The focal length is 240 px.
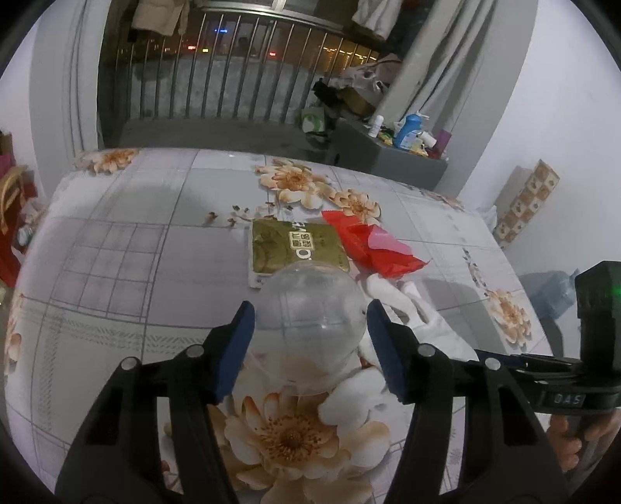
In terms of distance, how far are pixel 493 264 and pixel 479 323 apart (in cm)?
16.8

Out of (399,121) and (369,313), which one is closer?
(369,313)

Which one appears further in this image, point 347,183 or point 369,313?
point 347,183

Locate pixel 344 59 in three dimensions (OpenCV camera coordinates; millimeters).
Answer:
(298, -1717, 1669)

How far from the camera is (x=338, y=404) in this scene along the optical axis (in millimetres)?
129

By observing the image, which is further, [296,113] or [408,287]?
[296,113]

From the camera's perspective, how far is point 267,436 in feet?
0.342

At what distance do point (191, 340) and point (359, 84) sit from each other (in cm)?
158.3

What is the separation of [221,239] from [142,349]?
0.384 ft

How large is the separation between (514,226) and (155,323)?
1780mm

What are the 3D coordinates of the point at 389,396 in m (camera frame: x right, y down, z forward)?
(0.055, 0.107, 0.139)

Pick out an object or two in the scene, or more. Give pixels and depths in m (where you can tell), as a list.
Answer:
- clear plastic bottle (309,322)
- floral bedspread (117,252): 0.155 m
- gold packet (297,248): 0.177 m

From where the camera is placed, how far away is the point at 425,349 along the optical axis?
0.074m

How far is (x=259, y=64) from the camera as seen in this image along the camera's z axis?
158.7 centimetres

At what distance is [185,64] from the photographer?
1.359m

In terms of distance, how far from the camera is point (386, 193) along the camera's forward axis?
34.1cm

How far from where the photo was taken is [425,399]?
51 mm

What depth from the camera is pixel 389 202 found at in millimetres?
328
